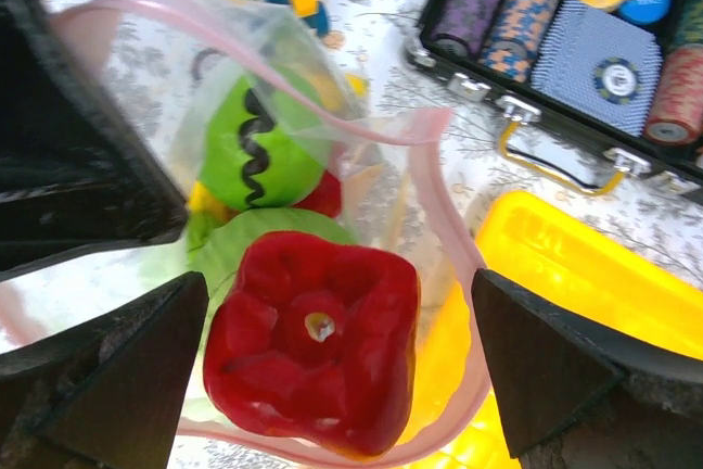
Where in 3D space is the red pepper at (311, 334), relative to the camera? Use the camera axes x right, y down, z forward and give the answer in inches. (-0.3, 1.3, 5.5)
